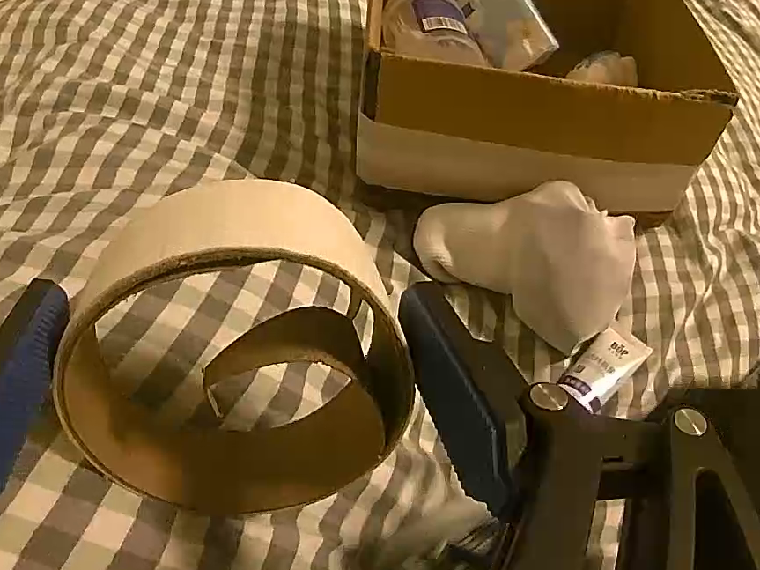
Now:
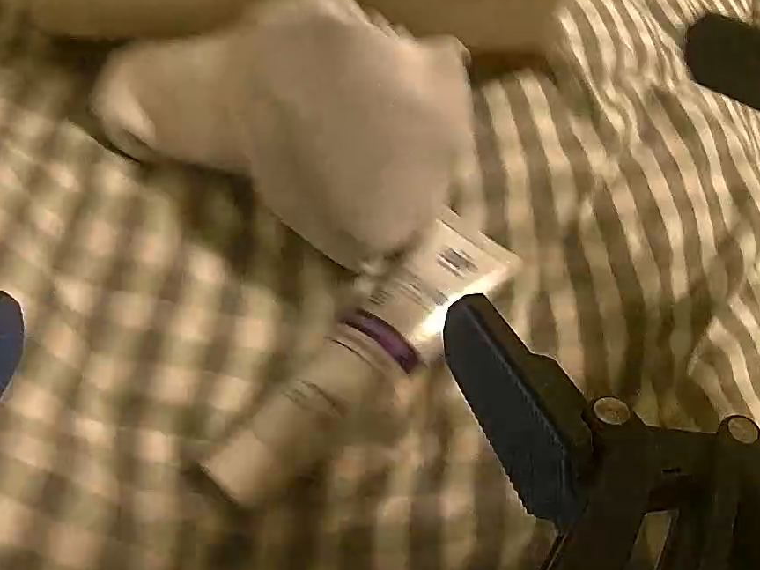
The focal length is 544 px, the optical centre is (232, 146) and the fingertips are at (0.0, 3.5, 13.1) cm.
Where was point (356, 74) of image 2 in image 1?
[585, 243]
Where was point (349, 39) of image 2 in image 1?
[583, 222]
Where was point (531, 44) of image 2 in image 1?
[668, 211]
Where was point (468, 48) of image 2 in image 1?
[635, 220]
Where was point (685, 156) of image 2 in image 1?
[755, 283]
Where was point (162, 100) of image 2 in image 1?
[464, 245]
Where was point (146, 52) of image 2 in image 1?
[456, 212]
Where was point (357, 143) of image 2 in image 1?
[580, 282]
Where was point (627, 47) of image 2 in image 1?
[725, 204]
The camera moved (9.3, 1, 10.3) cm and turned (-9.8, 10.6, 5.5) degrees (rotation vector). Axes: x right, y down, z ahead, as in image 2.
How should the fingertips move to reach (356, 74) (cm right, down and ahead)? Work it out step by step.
Match in image 1: (585, 243)
Lens distortion: too large to triangulate
Depth by eye ~ 14.4 cm
Right of the camera ~ 3.4 cm
Down from the camera ~ -2.0 cm
Offset = (right, down, depth) - fingertips = (3.4, -2.0, 14.4) - (0.0, 3.5, 13.1) = (3.4, -5.5, 1.3) cm
Would the fingertips close on that exact spot? no
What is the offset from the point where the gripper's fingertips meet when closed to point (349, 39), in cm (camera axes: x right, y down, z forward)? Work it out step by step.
Match in image 1: (583, 222)
Lens distortion: too large to triangulate
Depth by eye ~ 14.5 cm
Right of the camera ~ 3.2 cm
Down from the camera ~ -3.0 cm
Offset = (right, down, depth) - fingertips = (3.2, -3.0, 14.5) - (0.0, 3.5, 13.1) = (3.2, -6.5, 1.4) cm
Would the fingertips close on that exact spot? no
